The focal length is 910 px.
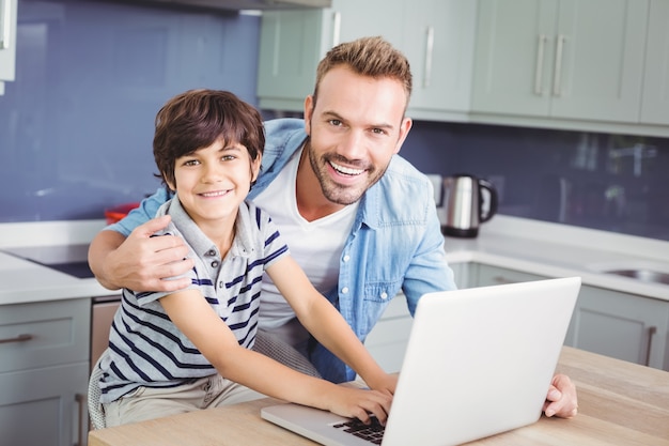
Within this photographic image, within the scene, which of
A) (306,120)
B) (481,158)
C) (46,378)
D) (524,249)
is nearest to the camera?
(306,120)

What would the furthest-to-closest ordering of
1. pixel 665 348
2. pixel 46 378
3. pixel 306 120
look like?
pixel 665 348, pixel 46 378, pixel 306 120

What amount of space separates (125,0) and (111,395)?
5.88ft

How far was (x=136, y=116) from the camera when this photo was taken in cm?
324

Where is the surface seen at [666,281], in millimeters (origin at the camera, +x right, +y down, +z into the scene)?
(1189, 211, 3256)

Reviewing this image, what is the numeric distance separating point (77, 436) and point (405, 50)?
189cm

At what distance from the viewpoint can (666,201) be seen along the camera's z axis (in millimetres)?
3580

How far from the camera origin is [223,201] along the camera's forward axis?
5.48 feet

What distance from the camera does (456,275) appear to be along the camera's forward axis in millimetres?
3432

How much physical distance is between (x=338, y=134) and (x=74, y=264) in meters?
1.25

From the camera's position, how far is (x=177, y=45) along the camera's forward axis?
3.31 meters

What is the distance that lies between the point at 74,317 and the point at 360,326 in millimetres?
827

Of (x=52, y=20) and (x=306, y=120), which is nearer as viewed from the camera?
(x=306, y=120)

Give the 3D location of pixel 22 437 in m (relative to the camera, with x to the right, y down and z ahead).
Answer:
(-0.85, 0.58, 2.47)

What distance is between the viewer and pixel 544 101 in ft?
11.8

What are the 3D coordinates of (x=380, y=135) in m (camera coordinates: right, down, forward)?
(0.10, -0.18, 1.89)

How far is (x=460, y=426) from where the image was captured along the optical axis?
1357 millimetres

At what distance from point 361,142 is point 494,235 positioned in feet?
7.28

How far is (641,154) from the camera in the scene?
143 inches

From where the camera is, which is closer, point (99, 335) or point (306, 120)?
point (306, 120)

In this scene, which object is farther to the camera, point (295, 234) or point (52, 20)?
point (52, 20)

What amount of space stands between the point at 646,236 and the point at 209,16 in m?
1.91

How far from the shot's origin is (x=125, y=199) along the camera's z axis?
3.27m
